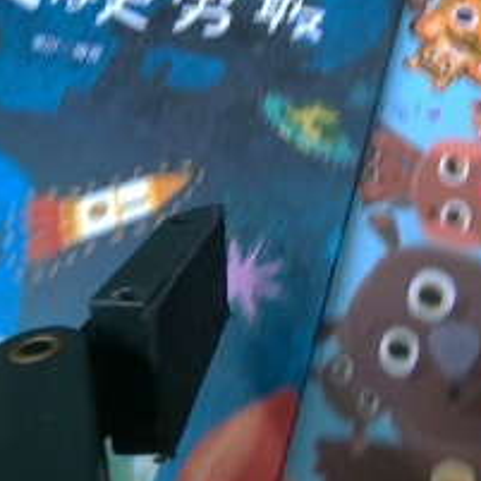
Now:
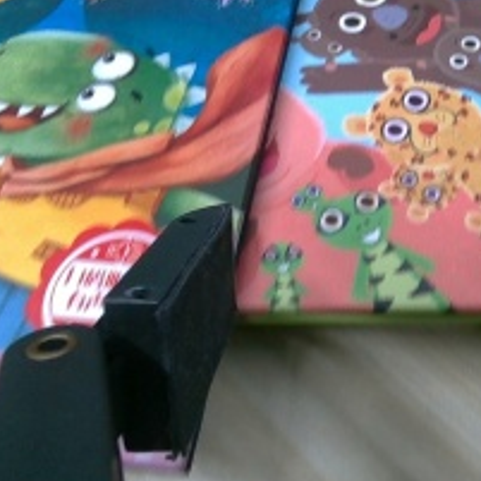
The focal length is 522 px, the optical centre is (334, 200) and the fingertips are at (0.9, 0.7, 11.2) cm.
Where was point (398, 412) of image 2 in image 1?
out of view
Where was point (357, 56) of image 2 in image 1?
[399, 428]
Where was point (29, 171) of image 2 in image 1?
out of view
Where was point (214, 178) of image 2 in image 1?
out of view
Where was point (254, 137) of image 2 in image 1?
out of view
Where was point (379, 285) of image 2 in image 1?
out of view
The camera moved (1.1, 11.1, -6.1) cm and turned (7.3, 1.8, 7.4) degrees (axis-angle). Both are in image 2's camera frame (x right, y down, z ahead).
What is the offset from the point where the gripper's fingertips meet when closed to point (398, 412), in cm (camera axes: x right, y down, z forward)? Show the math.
Same point in image 1: out of view, so can't triangulate
Estimated depth ≈ 13.5 cm
Right of the camera = (x − centre x) × depth ÷ focal length = (398 − 334) × 13.5 ÷ 522 = 1.7 cm
Down from the camera = (y − centre y) × depth ÷ focal length = (412 − 200) × 13.5 ÷ 522 = 5.5 cm
From the fingertips = (right, down, depth) − fingertips = (1.7, 5.5, 13.5) − (0.9, 0.7, 11.2) = (0.8, 4.8, 2.3) cm
Is that point where the fingertips would close? no
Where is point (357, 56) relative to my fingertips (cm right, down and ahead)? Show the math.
Same point in image 1: (399, 428)
Lens distortion: small
With the camera's turn undone = (399, 428) rotated by (-7.3, -1.8, -7.4) degrees = (421, 501)
Disparity in y = 501 − 56 = 445 px
Pixels from centre = 501 − 200 = 301 px
Depth = (focal length × move down − pixels from centre × move ahead) ÷ disparity = (522 × 11.1 − 301 × (-6.1)) ÷ 445 = (5794.2 − (-1836.1)) ÷ 445 = 7630.3 ÷ 445 = 17.1 cm
Right of the camera = (x − centre x) × depth ÷ focal length = (357 − 334) × 17.1 ÷ 522 = 0.8 cm
Down from the camera = (y − centre y) × depth ÷ focal length = (56 − 200) × 17.1 ÷ 522 = -4.7 cm
From the fingertips = (right, down, depth) − fingertips = (0.8, -4.7, 17.1) − (0.9, 0.7, 11.2) = (-0.1, -5.4, 5.9) cm
Is that point where the fingertips would close? no
